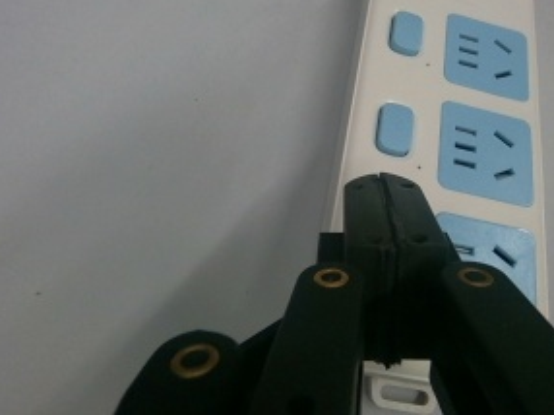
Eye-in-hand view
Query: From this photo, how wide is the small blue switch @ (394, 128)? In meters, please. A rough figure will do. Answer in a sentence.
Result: Width-wise, the small blue switch @ (394, 128) comes in at 0.01 meters.
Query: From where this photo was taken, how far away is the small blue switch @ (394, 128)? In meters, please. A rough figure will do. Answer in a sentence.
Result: Along the camera's viewing axis, the small blue switch @ (394, 128) is 0.14 meters out.
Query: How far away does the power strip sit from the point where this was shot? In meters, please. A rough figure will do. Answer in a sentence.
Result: Relative to the camera, the power strip sits at a depth of 0.14 meters.
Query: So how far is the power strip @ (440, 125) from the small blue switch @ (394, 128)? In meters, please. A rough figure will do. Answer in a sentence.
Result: A straight line from the power strip @ (440, 125) to the small blue switch @ (394, 128) would be 0.02 meters long.
